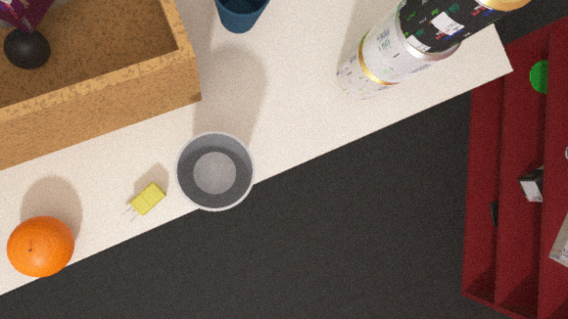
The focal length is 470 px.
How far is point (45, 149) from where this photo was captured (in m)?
0.57

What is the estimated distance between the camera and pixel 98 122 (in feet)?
1.76

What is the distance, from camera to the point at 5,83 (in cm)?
60.1

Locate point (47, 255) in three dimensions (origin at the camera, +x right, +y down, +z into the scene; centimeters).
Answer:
(-27.2, 11.1, 54.1)

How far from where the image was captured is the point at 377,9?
2.244 feet

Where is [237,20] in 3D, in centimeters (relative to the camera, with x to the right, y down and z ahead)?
(-5.7, -17.0, 57.3)

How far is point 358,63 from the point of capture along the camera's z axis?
22.31 inches

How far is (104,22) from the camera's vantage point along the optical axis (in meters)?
0.62

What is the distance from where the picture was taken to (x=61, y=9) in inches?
24.24

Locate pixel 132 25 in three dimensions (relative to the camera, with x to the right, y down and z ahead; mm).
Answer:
(-202, -178, 628)

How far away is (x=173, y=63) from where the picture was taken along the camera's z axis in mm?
419

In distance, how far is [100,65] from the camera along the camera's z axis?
61.9 cm
